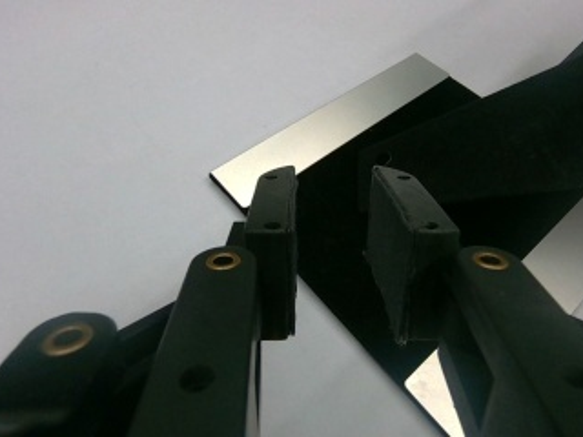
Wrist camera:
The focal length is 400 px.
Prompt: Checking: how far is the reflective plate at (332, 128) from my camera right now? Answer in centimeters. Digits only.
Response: 22.4

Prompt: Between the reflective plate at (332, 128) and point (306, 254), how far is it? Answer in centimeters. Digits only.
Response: 8.3

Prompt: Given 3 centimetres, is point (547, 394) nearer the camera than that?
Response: No.

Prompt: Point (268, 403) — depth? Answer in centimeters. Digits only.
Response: 14.7

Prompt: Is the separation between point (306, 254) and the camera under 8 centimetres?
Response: No.

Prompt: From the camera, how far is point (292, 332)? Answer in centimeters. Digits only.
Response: 9.1

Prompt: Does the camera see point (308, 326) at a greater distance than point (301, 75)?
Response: No.

